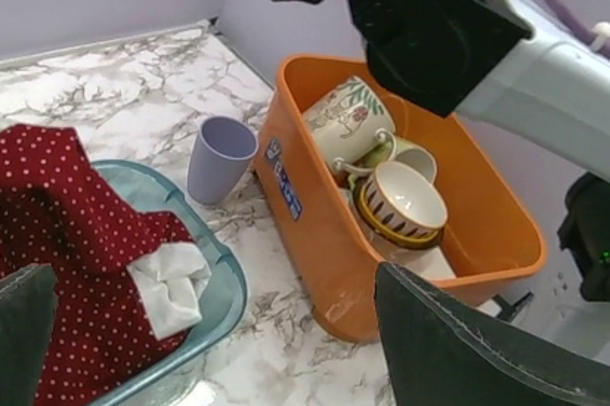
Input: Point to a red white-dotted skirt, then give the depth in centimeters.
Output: column 56, row 225, 49cm
